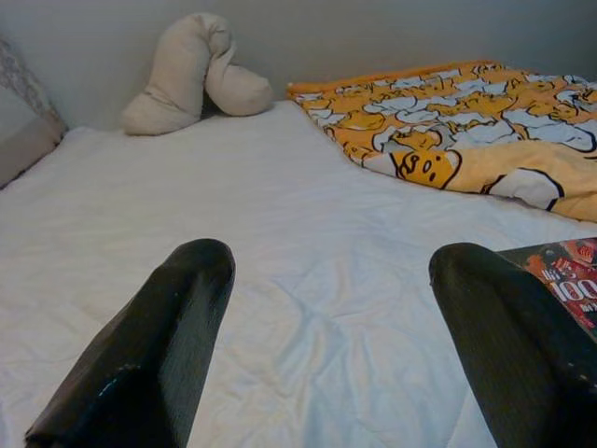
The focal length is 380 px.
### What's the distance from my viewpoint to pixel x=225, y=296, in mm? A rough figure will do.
99

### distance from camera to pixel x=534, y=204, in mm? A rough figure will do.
526

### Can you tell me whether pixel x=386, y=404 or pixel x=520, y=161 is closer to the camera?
pixel x=386, y=404

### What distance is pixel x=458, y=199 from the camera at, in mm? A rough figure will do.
581

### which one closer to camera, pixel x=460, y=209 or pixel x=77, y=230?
pixel x=460, y=209

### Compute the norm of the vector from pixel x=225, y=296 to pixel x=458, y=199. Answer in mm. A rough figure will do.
551

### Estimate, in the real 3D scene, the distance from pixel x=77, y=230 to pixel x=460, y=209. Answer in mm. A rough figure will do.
630

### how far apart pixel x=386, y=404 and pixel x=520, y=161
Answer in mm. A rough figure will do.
422

